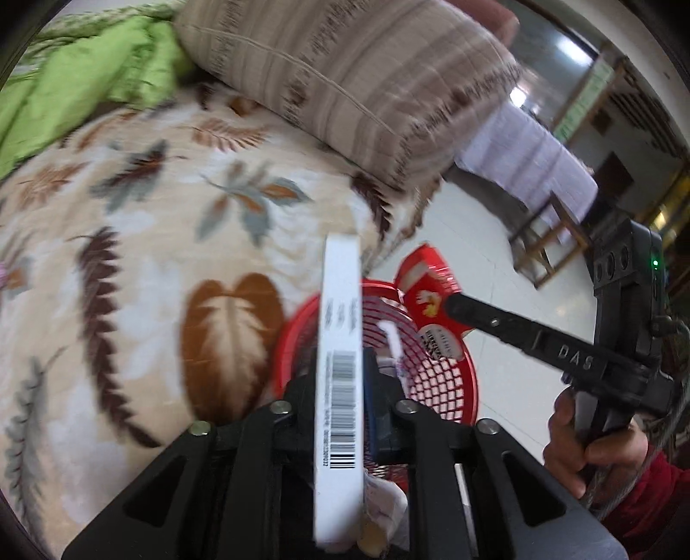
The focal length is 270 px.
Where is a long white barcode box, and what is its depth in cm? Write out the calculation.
Location: (339, 345)
Edges: (315, 392), (363, 393)
Size in pixels = sqrt((363 - 315)^2 + (393 - 392)^2) = 48 px
Physical size ≈ 1.4 cm
Distance = focal length * physical size / size in pixels = 270 * 1.4 / 48 = 7.9 cm
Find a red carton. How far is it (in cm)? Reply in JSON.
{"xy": [424, 297], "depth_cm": 17.9}
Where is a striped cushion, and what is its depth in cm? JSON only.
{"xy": [366, 85], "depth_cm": 30.6}
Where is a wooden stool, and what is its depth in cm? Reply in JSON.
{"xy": [547, 241], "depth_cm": 117.9}
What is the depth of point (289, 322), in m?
0.218
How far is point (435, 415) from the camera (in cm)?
7.2
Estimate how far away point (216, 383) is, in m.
0.184
